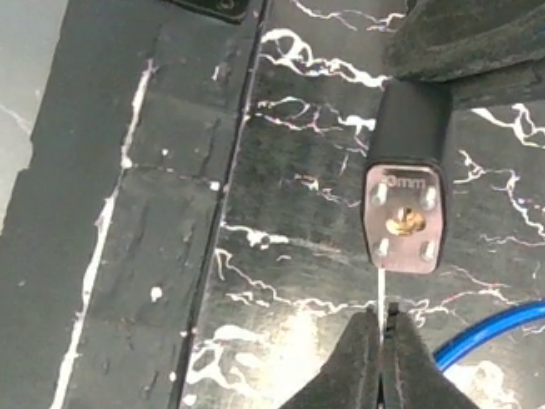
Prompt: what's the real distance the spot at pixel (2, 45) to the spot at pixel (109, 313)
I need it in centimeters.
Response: ~17.5cm

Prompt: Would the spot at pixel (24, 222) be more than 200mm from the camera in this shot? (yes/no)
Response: Yes

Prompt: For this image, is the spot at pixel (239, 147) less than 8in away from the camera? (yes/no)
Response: No

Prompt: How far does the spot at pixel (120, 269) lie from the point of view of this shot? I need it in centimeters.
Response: I'd say 46.3cm.

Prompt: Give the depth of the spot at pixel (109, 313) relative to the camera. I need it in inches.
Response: 18.0in or so.

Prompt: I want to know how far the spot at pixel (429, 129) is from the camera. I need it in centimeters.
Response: I'd estimate 15.2cm.

